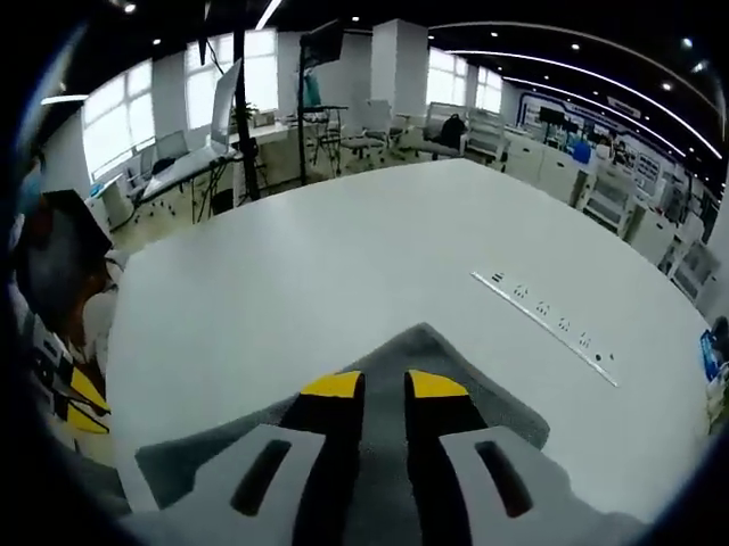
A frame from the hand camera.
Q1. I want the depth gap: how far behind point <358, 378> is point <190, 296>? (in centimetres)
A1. 18.0

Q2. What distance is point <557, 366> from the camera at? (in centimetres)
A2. 20.5

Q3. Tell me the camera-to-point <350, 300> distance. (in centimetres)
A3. 29.1

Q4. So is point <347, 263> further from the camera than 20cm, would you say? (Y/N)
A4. Y

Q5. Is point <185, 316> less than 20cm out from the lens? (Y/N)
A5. N

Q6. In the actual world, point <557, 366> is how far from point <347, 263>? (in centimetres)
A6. 32.0

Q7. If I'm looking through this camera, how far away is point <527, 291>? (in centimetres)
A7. 30.4

